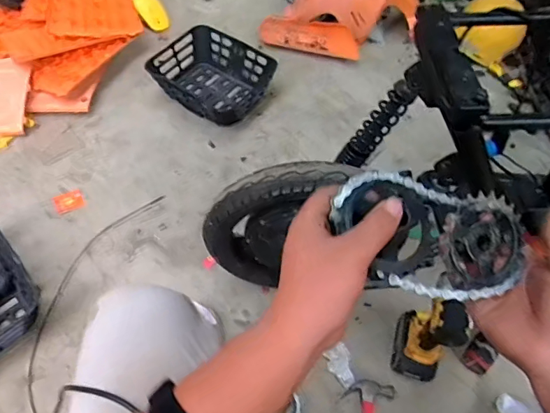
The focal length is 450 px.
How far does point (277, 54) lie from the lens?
135.8 centimetres

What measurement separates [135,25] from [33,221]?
0.636m

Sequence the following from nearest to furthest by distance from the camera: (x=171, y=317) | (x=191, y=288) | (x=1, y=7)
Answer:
(x=171, y=317), (x=191, y=288), (x=1, y=7)

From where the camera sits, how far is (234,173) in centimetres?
114.0

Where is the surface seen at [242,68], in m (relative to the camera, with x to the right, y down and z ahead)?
(-0.092, -0.387, 1.251)

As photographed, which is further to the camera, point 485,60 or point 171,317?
point 485,60

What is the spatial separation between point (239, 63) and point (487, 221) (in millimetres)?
981

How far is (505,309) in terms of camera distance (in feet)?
1.368

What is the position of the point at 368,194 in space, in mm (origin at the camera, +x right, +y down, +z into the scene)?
(79, -11, 384)

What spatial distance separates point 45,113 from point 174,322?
0.978 metres

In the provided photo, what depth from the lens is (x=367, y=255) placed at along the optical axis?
32.7cm

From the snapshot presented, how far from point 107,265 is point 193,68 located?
61.5 centimetres

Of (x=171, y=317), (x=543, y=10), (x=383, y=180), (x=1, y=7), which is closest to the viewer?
(x=383, y=180)

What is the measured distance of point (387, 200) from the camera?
354mm

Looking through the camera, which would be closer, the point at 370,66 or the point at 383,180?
the point at 383,180

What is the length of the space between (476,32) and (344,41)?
1.127 feet

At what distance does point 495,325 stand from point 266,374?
0.230 m

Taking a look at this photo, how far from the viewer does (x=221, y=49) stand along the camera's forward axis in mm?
1267

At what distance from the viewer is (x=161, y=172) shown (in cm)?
117.0

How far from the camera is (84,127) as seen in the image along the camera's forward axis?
1.204m

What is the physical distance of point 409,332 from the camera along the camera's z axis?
0.863m

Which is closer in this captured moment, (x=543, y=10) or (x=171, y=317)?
(x=171, y=317)

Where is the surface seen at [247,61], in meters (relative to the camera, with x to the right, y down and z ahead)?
(-0.077, -0.402, 1.230)
